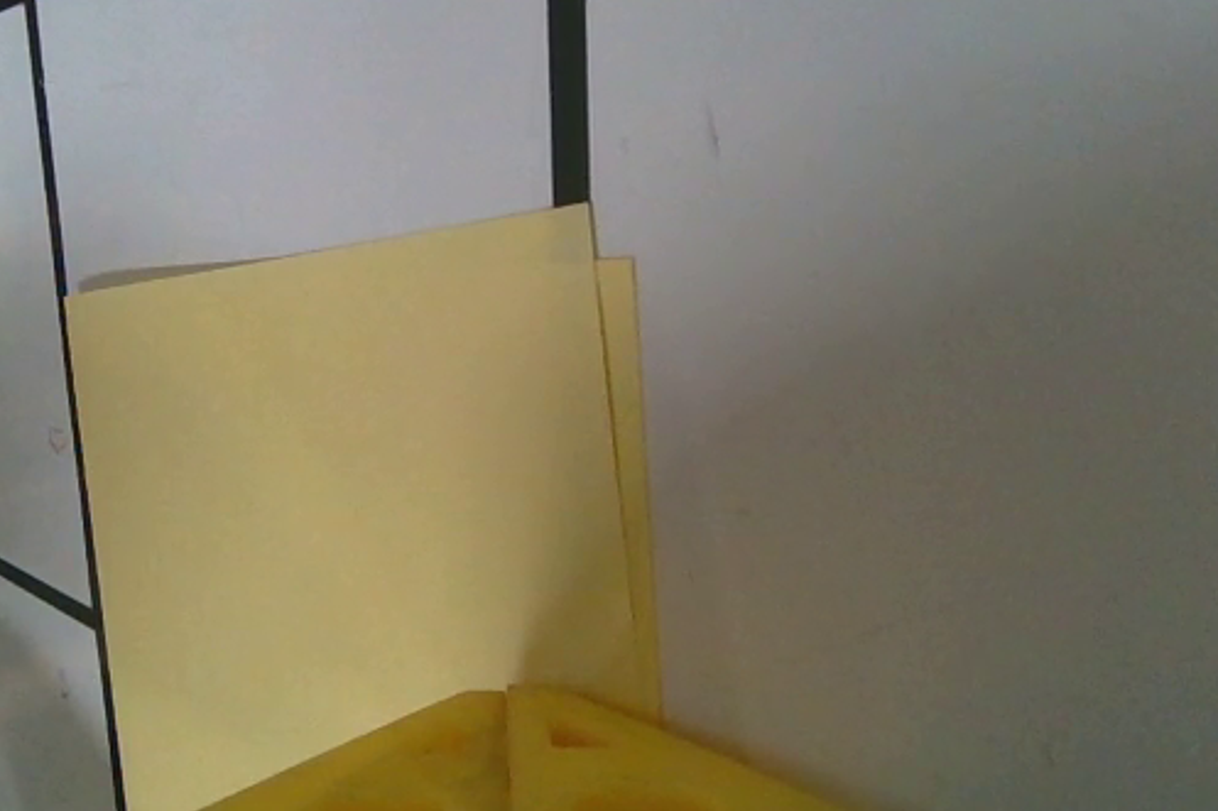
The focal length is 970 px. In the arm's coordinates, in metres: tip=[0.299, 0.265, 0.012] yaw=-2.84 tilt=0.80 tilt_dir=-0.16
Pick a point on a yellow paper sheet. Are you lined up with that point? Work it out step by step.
Yellow paper sheet: pixel (356, 496)
Going straight down, the gripper lands at: (524, 731)
Offset right in the image ≈ -0.023 m
Offset up in the image ≈ 0.021 m
Image right, in the arm's axes = (cos(yaw), sin(yaw)) = (cos(-2.84), sin(-2.84)) = (-0.955, -0.297)
Image up, in the arm's axes = (-sin(yaw), cos(yaw)) = (0.297, -0.955)
Move = offset right × image right + offset up × image up = -0.023 × (-0.955, -0.297) + 0.021 × (0.297, -0.955) = (0.028, -0.013) m
New position = tip + move = (0.299, 0.265) + (0.028, -0.013) = (0.327, 0.252) m
Distance to move = √(0.028² + (-0.013)²) = 0.031 m
Lined up (within 0.02 m)? 0.031 ≥ 0.02, so no
